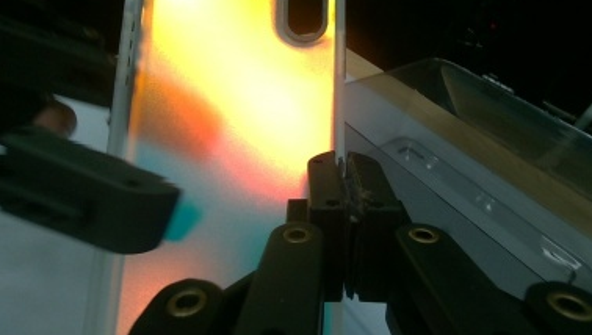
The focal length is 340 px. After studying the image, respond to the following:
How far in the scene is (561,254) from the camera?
297mm

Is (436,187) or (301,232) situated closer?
(301,232)

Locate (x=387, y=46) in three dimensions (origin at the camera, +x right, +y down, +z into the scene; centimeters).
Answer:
(42.0, -55.6, 153.6)

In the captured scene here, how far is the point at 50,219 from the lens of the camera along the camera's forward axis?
0.271 feet

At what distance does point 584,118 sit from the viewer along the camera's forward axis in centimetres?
131.7

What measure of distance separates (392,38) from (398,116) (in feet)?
4.25

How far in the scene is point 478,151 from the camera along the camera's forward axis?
1.158ft

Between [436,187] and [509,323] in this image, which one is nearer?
[509,323]

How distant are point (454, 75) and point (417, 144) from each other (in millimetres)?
89

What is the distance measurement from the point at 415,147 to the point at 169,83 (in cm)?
32.0

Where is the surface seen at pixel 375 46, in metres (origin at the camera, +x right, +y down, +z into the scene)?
(0.373, -0.572, 1.582)

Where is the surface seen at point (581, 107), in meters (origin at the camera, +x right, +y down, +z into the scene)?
(1.182, -0.250, 1.357)

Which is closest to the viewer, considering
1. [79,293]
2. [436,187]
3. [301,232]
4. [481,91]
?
[301,232]

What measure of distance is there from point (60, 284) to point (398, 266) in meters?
0.24

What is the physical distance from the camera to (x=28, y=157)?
0.08m

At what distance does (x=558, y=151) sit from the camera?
11.00 inches

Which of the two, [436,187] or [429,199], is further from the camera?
[436,187]

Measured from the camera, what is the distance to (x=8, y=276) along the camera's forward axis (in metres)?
0.23

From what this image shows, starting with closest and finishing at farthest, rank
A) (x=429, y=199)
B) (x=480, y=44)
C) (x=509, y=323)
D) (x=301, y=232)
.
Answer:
(x=509, y=323)
(x=301, y=232)
(x=429, y=199)
(x=480, y=44)

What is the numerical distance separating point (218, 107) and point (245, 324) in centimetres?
8.4

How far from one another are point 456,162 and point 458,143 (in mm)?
22

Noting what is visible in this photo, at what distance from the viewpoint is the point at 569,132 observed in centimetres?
27.0

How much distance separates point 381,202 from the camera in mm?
76
